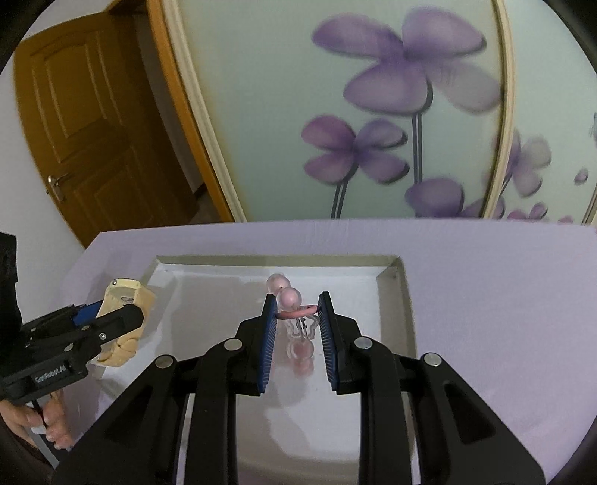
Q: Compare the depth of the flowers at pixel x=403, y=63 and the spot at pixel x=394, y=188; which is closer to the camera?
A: the flowers at pixel x=403, y=63
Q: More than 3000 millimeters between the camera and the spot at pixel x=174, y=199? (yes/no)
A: no
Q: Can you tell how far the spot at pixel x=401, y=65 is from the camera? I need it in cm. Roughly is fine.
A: roughly 36 centimeters
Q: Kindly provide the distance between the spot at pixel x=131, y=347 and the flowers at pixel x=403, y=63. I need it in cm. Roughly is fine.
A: roughly 64 centimeters
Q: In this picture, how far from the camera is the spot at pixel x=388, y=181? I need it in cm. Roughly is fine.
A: roughly 58 centimeters
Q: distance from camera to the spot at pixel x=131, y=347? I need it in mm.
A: roughly 132 millimeters
